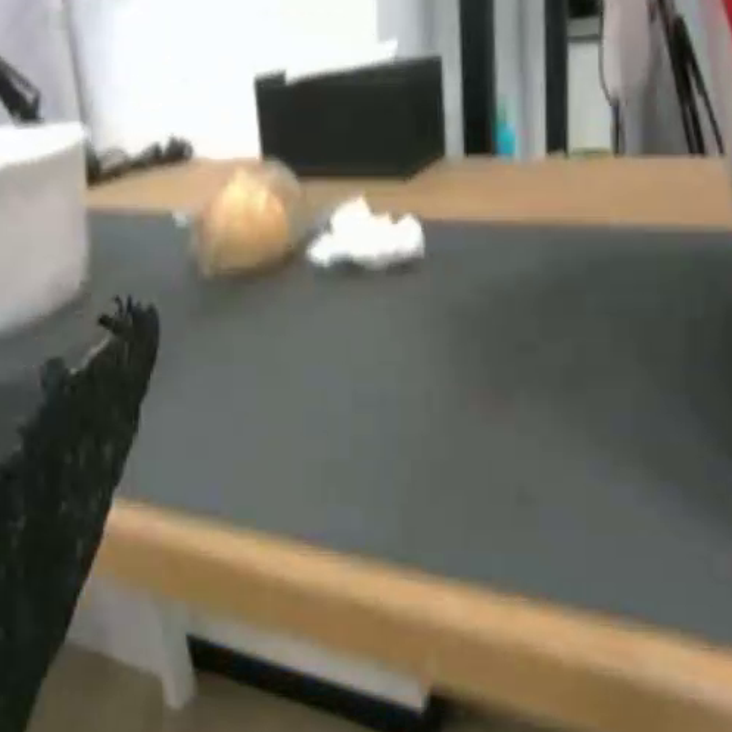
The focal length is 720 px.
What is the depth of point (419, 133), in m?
0.848
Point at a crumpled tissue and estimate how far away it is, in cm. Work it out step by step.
Position in the image: (366, 239)
Edge pixels: (364, 268), (366, 202)
Apparent size = sqrt((366 - 364)**2 + (268 - 202)**2) = 66 px
Real size ~ 5.4 cm
Distance from the camera = focal length * real size / apparent size = 720 * 5.4 / 66 = 58.9 cm
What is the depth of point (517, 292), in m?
0.474
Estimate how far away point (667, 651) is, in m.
0.211
